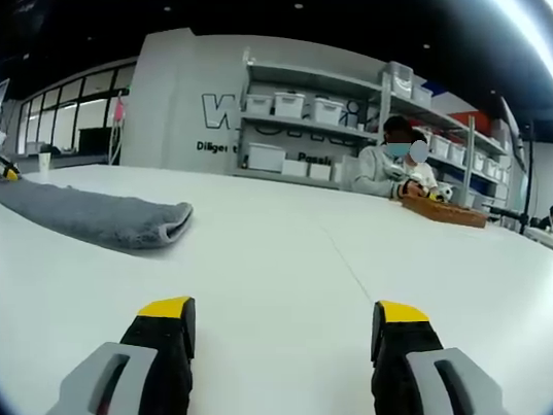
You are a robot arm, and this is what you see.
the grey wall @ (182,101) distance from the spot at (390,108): 273 centimeters.
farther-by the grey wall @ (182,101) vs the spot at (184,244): 217 centimeters.
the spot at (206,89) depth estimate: 242 centimeters.
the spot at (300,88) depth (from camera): 243 centimeters.
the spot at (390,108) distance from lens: 237 centimeters.
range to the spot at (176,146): 255 centimeters.
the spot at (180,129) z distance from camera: 250 centimeters.
